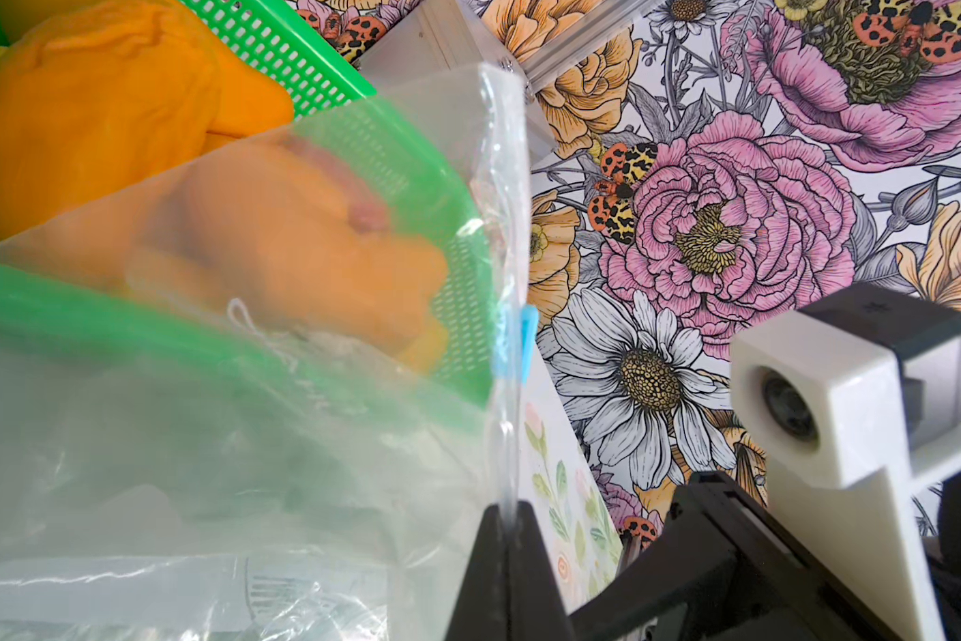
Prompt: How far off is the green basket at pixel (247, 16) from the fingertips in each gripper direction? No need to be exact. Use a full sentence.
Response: The fingertips need to go 7 inches to the left, 4 inches up and 12 inches forward.

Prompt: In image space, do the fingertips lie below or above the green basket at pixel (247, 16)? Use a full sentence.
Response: The fingertips appear below the green basket at pixel (247, 16) in the image.

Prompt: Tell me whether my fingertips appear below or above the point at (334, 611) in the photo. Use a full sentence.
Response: In the photo, the fingertips are above the point at (334, 611).

